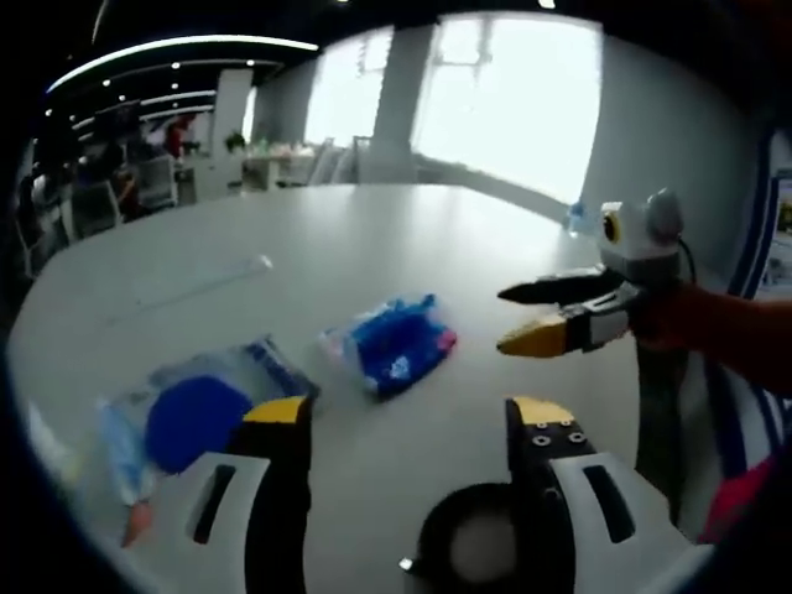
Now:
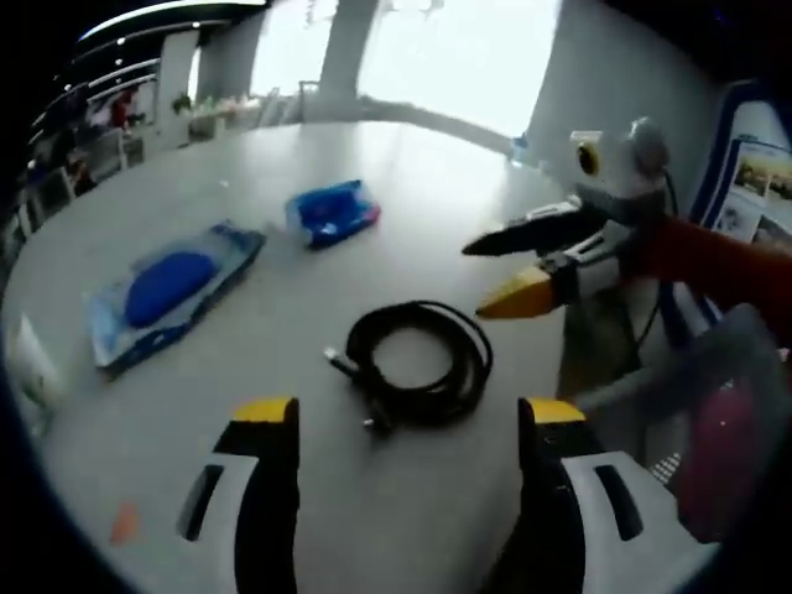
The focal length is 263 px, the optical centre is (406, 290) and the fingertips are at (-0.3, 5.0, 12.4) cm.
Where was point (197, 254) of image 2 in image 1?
[231, 387]
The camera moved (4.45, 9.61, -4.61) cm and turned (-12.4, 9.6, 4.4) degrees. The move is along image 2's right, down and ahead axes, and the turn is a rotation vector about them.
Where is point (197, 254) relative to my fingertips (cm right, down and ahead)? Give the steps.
In image 1: (231, 387)
Lens distortion: too large to triangulate
Depth by eye: about 20.9 cm
Right of the camera: about -21.9 cm
Down from the camera: about -3.7 cm
From the fingertips = (right, down, depth) - fingertips = (-21.9, -3.7, 20.9) - (-0.3, 5.0, 12.4) = (-21.6, -8.7, 8.5) cm
Between the fingers? no
